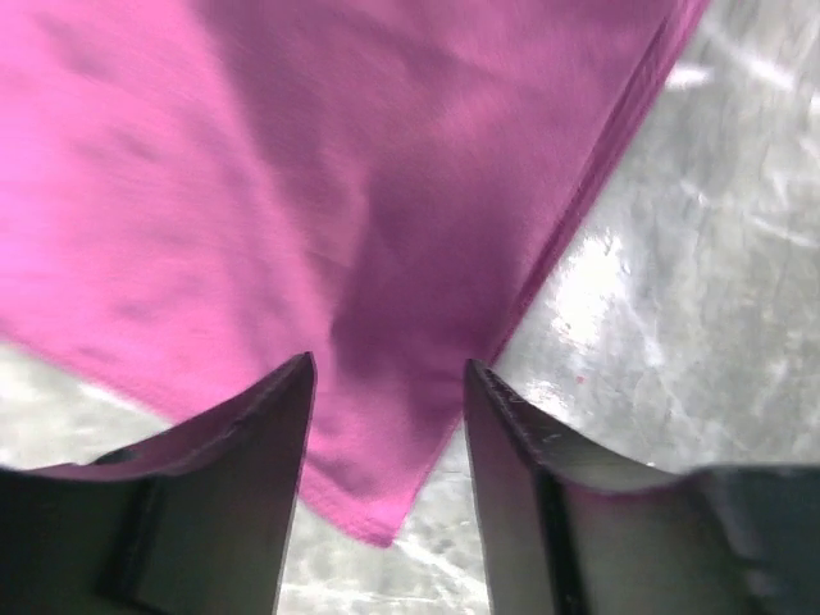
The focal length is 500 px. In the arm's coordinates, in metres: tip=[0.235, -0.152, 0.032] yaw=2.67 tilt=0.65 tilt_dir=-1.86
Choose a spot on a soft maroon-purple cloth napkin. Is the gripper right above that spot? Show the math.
Soft maroon-purple cloth napkin: at (246, 185)
Spot straight below the gripper: (401, 343)
Offset right in the picture ~ -0.053 m
Offset up in the picture ~ 0.053 m
Picture right, in the arm's axes = (cos(yaw), sin(yaw)) = (cos(2.67), sin(2.67)) = (-0.891, 0.454)
Picture up, in the arm's axes = (-sin(yaw), cos(yaw)) = (-0.454, -0.891)
Move = offset right * picture right + offset up * picture up = -0.053 * (-0.891, 0.454) + 0.053 * (-0.454, -0.891) = (0.023, -0.071) m
Target = tip + move = (0.235, -0.152) + (0.023, -0.071) = (0.258, -0.223) m
Distance to move = sqrt(0.023**2 + (-0.071)**2) = 0.075 m
Lined up (within 0.02 m)? 0.075 >= 0.02, so no
